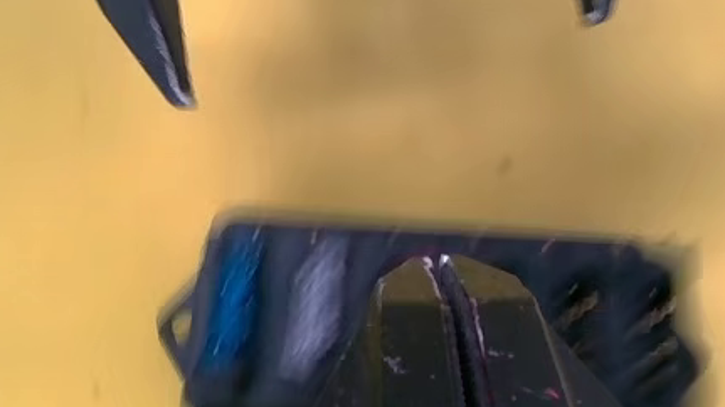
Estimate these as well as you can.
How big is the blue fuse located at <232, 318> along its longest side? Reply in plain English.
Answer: The actual length of the blue fuse located at <232, 318> is close to 2.7 cm.
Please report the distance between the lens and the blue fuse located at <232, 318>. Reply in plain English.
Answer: In this image, the depth of the blue fuse located at <232, 318> is roughly 12.5 cm.
